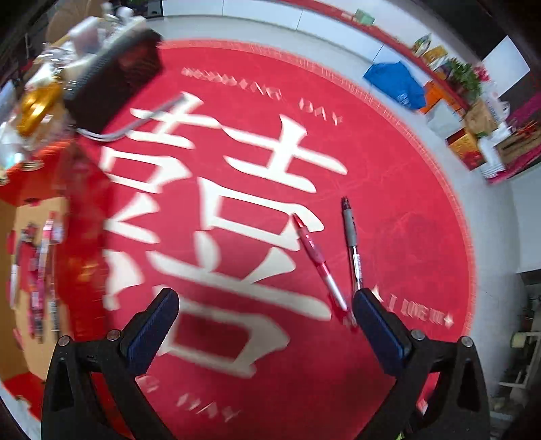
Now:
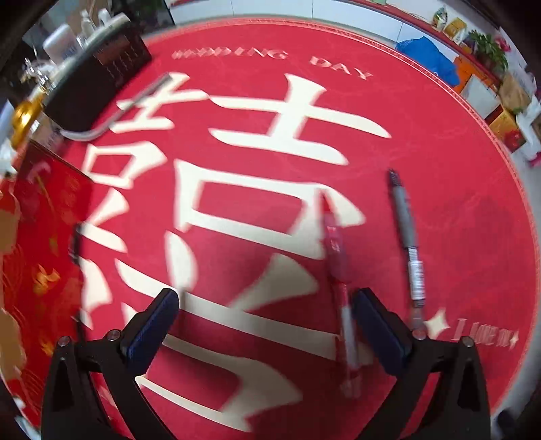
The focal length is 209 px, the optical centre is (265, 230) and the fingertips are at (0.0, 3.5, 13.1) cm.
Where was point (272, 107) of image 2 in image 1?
[269, 144]
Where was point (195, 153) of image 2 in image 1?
[214, 173]
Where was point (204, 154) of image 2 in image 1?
[221, 175]
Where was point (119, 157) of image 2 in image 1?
[143, 165]
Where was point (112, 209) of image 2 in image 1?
[141, 210]
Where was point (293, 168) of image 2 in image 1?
[283, 193]
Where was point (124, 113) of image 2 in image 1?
[142, 123]
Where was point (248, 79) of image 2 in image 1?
[251, 115]
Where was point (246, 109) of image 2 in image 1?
[251, 143]
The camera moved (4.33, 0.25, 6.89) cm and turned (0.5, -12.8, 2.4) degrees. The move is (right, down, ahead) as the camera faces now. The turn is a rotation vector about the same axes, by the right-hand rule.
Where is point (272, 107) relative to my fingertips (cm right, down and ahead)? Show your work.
Same point in image 1: (269, 144)
Lens distortion: large, but it mostly cancels out here
With the camera's turn undone = (269, 144) rotated by (-0.5, 12.8, -2.4) degrees = (313, 143)
Disparity in x = 313 - 272 = 41 px
Pixels from centre = 313 - 265 = 48 px
Depth = (focal length * move right - pixels from centre * move ahead) / disparity = (209 * 4.33 - 48 * 6.89) / 41 = (904.97 - 330.72) / 41 = 574.25 / 41 = 14.0 cm
Right of the camera ~ 0.5 cm
Down from the camera ~ -9.5 cm
From the fingertips = (right, down, depth) - fingertips = (0.5, -9.5, 14.0) - (0.0, 3.5, 13.1) = (0.5, -13.0, 0.9) cm
Between the fingers? no
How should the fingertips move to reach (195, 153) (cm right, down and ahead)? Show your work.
Same point in image 1: (214, 173)
Lens distortion: small
With the camera's turn undone = (214, 173) rotated by (-0.5, 12.8, -2.4) degrees = (260, 178)
Disparity in x = 260 - 195 = 65 px
Pixels from centre = 260 - 265 = -5 px
Depth = (focal length * move right - pixels from centre * move ahead) / disparity = (209 * 4.33 - (-5) * 6.89) / 65 = (904.97 - (-34.45)) / 65 = 939.42 / 65 = 14.5 cm
Right of the camera ~ -5.3 cm
Down from the camera ~ -5.9 cm
From the fingertips = (right, down, depth) - fingertips = (-5.3, -5.9, 14.5) - (0.0, 3.5, 13.1) = (-5.3, -9.4, 1.4) cm
Between the fingers? no
